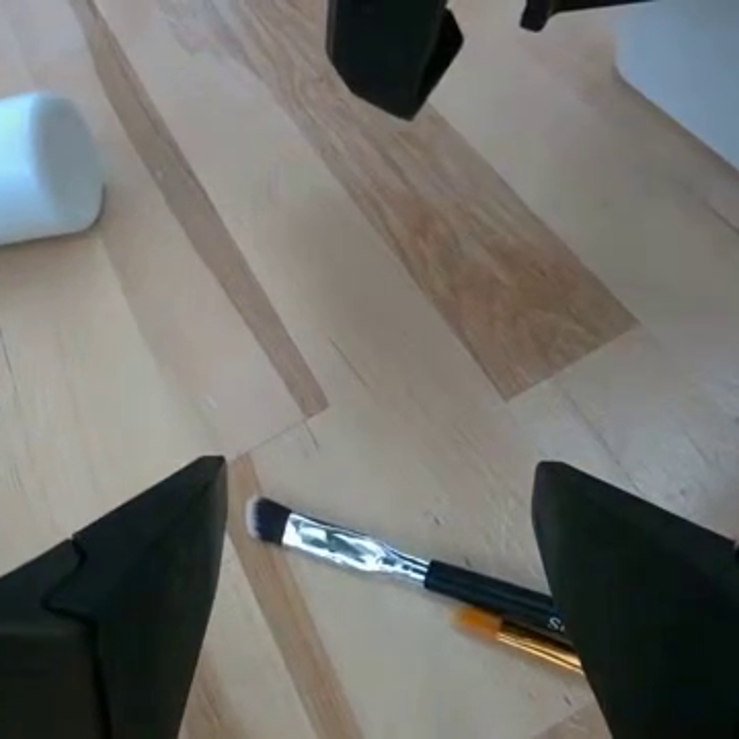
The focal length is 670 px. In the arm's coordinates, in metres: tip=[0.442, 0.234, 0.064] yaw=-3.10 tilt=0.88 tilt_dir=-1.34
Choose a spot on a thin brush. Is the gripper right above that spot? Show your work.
Thin brush: at (411, 571)
Where the gripper would land: (423, 574)
Offset right in the image ≈ -0.003 m
Offset up in the image ≈ 0.000 m
Image right, in the arm's axes = (cos(yaw), sin(yaw)) = (cos(-3.10), sin(-3.10)) = (-0.999, -0.042)
Image up, in the arm's axes = (-sin(yaw), cos(yaw)) = (0.042, -0.999)
Move = offset right × image right + offset up × image up = -0.003 × (-0.999, -0.042) + 0.000 × (0.042, -0.999) = (0.003, 0.000) m
Goal = tip + move = (0.442, 0.234) + (0.003, 0.000) = (0.445, 0.234) m
Distance to move = √(0.003² + 0.000²) = 0.003 m
Lined up (within 0.02 m)? 0.003 < 0.02, so yes
